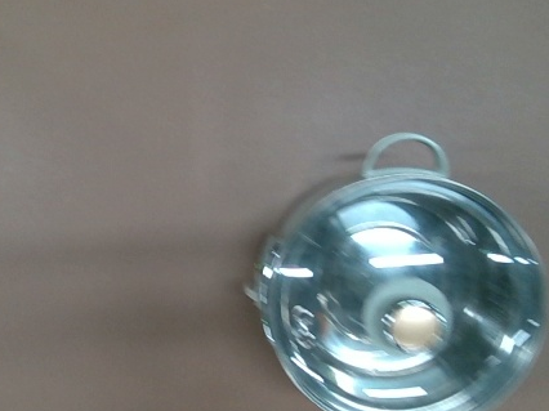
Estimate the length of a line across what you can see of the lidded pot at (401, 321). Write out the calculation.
Actual size ≈ 26.5 cm
Edge pixels: (307, 397), (498, 205)
Size in pixels = √((498 - 307)² + (397 - 205)²) = 271 px
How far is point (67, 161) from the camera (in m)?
0.607
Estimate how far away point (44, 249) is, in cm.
62.9
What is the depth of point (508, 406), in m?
0.573
